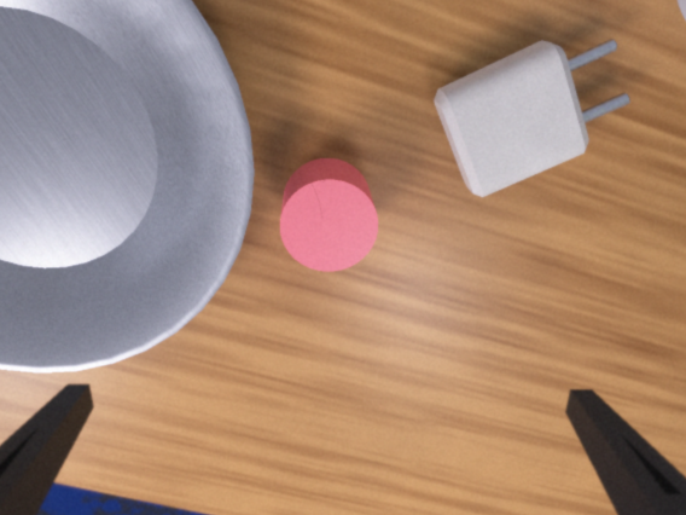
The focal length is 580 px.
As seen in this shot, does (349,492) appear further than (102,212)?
Yes

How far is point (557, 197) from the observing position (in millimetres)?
225

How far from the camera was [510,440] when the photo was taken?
275 millimetres

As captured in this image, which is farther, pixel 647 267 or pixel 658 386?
pixel 658 386

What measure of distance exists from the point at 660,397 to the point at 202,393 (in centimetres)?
20.7

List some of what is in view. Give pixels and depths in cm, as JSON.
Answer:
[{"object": "plate", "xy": [82, 165], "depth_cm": 20.6}, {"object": "cylinder", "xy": [327, 215], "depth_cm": 19.4}, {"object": "plug", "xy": [519, 115], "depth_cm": 19.2}]

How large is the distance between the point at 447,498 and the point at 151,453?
0.14 metres

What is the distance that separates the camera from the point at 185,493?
27.9 centimetres

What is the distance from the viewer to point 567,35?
0.659ft

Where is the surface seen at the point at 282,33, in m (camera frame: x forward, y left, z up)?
(0.195, 0.021, 0.076)

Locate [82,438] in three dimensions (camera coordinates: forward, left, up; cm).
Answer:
(26.2, 11.9, -8.2)

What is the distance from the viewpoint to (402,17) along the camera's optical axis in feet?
0.64

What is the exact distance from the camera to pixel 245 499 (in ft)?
0.93

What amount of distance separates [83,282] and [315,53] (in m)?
0.12

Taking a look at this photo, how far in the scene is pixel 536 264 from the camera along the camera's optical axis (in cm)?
23.7

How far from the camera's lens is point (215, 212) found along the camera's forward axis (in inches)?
7.97

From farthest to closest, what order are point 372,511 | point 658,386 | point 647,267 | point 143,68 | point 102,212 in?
1. point 372,511
2. point 658,386
3. point 647,267
4. point 102,212
5. point 143,68

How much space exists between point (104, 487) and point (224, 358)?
0.10 metres
